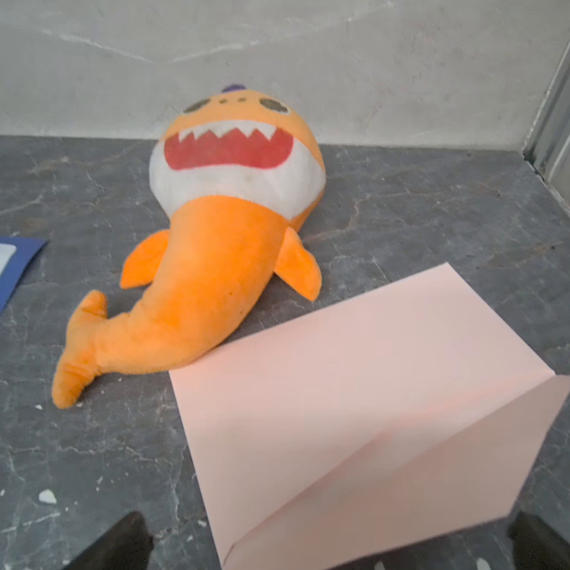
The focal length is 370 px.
Discarding the one that sits higher in the picture, which of the pink envelope or the orange shark plush is kept?
[A] the pink envelope [B] the orange shark plush
=> A
Suppose the frame were flipped horizontally; would the orange shark plush then be rightward of the pink envelope?
[A] yes [B] no
=> A
If the robot pushed the pink envelope sideways toward the orange shark plush, would it push to the left or right, as seen by the camera?
[A] left [B] right
=> A
